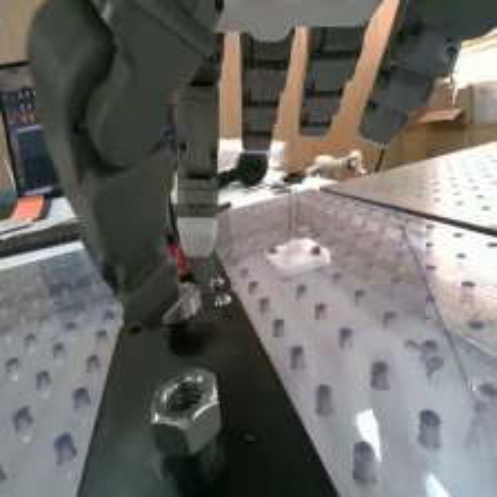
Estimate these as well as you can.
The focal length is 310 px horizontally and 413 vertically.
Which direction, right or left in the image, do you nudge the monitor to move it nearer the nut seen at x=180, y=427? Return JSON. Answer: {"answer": "right"}
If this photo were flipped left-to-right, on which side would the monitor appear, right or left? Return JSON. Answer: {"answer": "right"}
